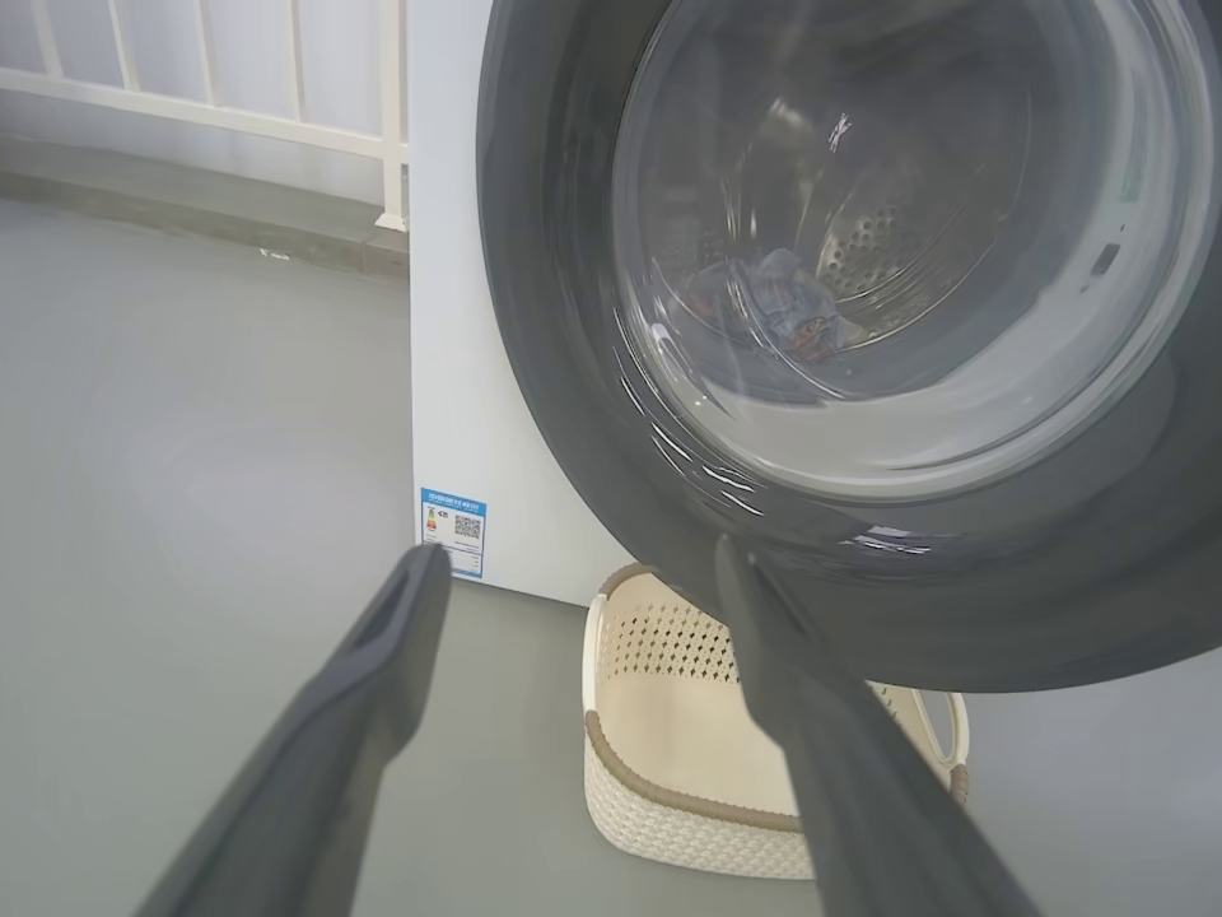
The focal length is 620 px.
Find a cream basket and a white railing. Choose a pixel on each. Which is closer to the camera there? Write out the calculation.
Cream basket: at (648, 746), depth ≈ 59.9 cm
White railing: at (150, 103), depth ≈ 118.4 cm
Comparison: 59.9 < 118.4
Closer to the camera: cream basket
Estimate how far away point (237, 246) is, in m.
1.301
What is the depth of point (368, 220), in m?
1.259
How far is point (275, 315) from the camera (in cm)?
114.4
